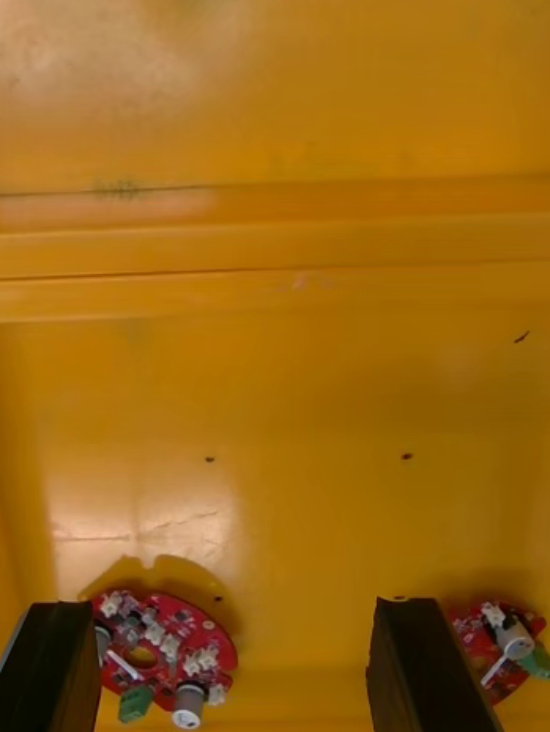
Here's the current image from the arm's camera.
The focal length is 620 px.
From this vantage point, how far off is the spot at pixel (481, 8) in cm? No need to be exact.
About 23 centimeters

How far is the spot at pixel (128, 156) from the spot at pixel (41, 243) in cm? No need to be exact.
About 7 centimeters

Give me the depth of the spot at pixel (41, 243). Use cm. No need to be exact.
About 19 centimeters

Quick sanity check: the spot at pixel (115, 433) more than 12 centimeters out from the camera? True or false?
True

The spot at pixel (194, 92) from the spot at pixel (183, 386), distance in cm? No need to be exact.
About 13 centimeters

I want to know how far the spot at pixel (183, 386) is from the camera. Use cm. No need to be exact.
About 28 centimeters

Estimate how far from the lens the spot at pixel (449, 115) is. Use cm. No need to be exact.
About 25 centimeters

